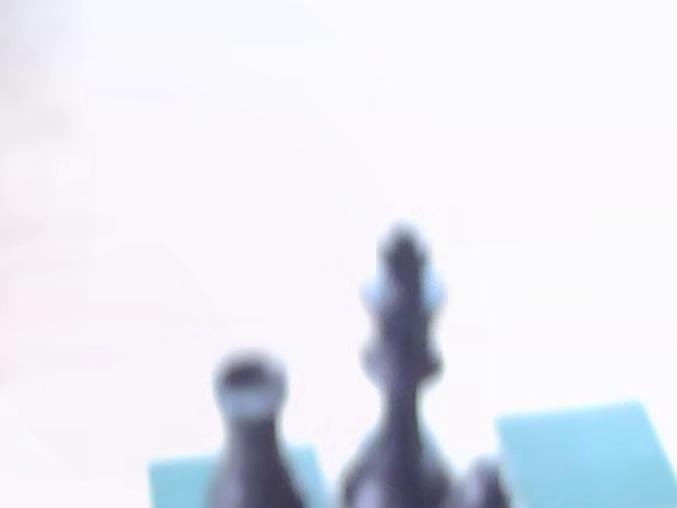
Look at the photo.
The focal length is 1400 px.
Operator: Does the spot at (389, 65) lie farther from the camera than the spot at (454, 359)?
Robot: Yes
